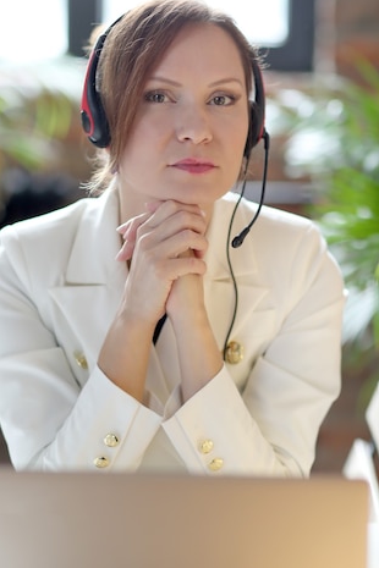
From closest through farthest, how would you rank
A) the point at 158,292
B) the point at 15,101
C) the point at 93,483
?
the point at 93,483, the point at 158,292, the point at 15,101

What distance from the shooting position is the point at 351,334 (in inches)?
84.0

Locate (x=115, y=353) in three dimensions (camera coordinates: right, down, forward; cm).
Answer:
(-10, 9, 132)

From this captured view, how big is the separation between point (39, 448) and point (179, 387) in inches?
8.2

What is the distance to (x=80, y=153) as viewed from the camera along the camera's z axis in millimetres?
3026

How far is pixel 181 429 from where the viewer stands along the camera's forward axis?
1314 millimetres

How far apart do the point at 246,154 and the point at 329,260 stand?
0.69 feet

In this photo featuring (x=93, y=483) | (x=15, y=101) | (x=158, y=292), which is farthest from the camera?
(x=15, y=101)

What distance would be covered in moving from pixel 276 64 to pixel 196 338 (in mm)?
2046

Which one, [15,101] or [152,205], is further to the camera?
[15,101]

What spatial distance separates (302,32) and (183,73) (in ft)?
6.51

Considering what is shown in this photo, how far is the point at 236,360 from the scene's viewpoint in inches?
57.2

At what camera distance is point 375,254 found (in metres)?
2.04

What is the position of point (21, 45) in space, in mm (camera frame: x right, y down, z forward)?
(-536, -760, 3192)

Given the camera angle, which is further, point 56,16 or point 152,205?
point 56,16

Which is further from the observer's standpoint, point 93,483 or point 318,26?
point 318,26

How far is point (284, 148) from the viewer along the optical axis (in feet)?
9.61

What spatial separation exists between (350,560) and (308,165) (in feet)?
5.37

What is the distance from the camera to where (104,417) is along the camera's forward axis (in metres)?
1.29

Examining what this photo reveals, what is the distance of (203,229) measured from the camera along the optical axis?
136 cm

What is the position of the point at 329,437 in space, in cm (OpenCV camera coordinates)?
(42, 46, 298)

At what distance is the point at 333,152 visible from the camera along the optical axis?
2.29 m

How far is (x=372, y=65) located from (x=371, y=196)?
0.90 metres
